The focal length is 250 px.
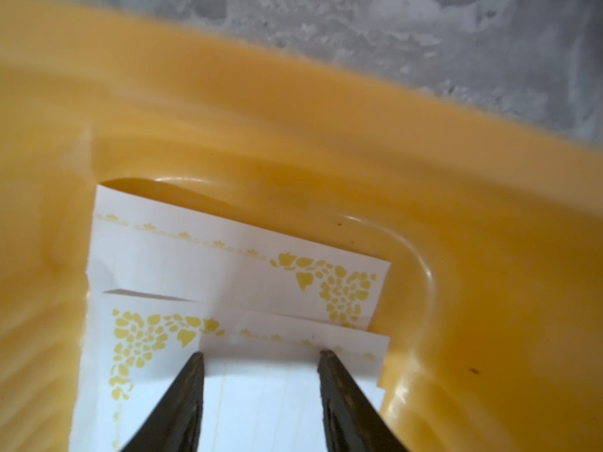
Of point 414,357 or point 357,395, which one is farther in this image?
point 414,357

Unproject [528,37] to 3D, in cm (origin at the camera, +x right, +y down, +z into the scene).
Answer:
(7.3, -5.7, 9.4)

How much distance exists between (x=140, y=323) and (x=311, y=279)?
0.06 m

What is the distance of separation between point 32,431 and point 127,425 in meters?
0.03

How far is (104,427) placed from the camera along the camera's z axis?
0.287 ft

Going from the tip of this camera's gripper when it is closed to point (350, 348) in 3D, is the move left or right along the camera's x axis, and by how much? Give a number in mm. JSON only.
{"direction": "right", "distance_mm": 31}

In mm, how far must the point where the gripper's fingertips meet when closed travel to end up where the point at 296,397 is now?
15

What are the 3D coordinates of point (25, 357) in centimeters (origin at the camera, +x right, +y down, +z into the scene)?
(-8.6, 3.8, 6.7)

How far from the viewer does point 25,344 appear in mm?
66

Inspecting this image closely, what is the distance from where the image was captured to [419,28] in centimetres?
8.7

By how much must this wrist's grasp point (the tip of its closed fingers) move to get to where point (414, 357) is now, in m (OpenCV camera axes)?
(0.055, -0.003, 0.008)

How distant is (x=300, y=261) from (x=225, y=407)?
58 millimetres

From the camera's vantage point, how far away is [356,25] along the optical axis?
84 mm

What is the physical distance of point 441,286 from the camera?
0.10 metres

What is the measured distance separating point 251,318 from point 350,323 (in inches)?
1.43

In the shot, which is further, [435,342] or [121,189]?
[435,342]

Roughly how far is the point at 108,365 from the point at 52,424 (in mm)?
28

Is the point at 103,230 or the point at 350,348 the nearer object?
the point at 103,230

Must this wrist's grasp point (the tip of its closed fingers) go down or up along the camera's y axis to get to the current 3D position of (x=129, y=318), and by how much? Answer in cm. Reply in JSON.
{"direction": "up", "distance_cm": 1.9}

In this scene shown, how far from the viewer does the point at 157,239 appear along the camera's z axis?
7.7 centimetres

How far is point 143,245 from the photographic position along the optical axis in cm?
7.7

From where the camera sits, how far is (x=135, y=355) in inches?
3.30

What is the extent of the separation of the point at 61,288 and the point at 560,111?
17.8 centimetres

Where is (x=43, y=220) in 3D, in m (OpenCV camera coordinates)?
(-0.077, -0.001, 0.064)

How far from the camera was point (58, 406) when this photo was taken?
0.08m
